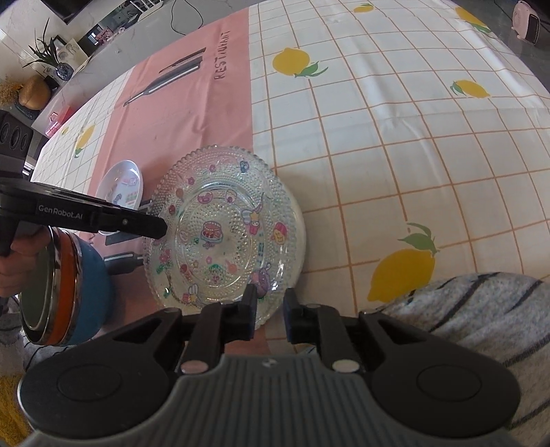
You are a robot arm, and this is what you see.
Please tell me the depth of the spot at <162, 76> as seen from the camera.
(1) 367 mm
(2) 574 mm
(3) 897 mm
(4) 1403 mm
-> 1
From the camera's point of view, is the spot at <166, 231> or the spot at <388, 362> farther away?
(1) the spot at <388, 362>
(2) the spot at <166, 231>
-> 2
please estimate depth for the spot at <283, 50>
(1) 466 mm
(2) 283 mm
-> 2
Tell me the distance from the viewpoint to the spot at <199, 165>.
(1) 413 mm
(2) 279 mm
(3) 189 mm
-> 3
